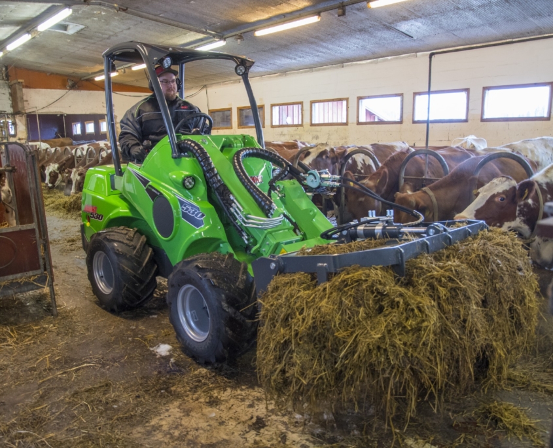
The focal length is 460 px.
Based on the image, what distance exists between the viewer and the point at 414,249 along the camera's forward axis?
232 cm

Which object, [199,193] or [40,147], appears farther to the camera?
[40,147]

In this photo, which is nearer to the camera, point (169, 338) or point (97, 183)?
point (169, 338)

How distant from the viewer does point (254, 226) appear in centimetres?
322

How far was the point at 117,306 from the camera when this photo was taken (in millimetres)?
4113

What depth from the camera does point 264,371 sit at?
2252 mm

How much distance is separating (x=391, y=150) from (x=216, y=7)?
17.1ft

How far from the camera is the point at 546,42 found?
10617mm

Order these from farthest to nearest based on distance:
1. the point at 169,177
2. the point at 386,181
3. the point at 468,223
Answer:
the point at 386,181 → the point at 169,177 → the point at 468,223

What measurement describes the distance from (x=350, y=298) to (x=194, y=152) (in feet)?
6.46

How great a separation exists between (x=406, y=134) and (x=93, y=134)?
55.0 feet

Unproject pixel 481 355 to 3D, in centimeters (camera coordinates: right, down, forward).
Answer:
(108, 69, 242)

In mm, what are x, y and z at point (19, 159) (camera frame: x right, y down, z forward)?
(-2390, -599, 4266)

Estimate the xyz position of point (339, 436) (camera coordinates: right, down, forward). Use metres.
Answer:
(0.33, 1.11, 2.41)

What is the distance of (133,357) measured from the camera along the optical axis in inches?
135

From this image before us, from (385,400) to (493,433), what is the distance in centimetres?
77

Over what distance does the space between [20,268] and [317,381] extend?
3191mm

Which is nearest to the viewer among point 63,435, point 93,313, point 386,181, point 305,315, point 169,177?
point 305,315

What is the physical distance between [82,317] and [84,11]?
988cm

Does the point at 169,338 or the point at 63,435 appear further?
the point at 169,338

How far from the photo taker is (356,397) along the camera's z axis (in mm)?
2207

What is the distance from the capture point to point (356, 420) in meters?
2.54

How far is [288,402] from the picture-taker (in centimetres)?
224
